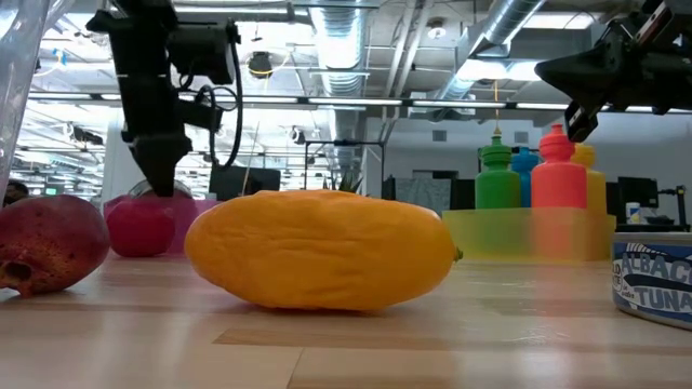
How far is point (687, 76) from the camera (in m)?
0.359
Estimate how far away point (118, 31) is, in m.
0.382
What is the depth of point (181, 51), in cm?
39.4
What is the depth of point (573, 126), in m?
0.468
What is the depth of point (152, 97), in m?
0.409
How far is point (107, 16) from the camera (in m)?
0.387
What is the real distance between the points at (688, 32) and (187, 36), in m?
0.557
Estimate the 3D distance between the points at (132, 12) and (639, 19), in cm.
57.3
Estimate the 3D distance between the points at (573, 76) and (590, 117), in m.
0.079
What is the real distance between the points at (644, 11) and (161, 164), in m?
0.554
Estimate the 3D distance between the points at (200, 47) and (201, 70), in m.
0.028
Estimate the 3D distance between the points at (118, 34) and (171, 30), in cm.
5.4
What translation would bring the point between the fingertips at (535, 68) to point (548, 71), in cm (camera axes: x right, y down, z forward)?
0.9, 0.8, -1.1
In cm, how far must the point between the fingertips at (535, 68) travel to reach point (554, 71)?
2.1
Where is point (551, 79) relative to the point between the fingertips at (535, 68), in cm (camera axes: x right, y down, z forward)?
1.5, 1.4, -0.6
